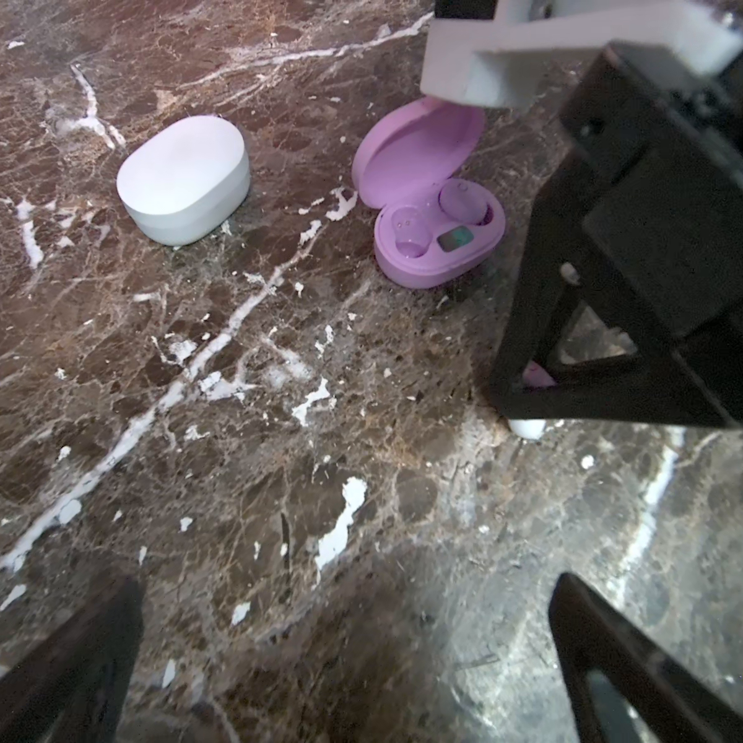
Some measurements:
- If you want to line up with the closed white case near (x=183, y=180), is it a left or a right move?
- Left.
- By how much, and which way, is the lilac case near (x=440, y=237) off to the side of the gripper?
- Right: 4.4 centimeters.
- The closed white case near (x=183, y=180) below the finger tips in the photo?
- No.
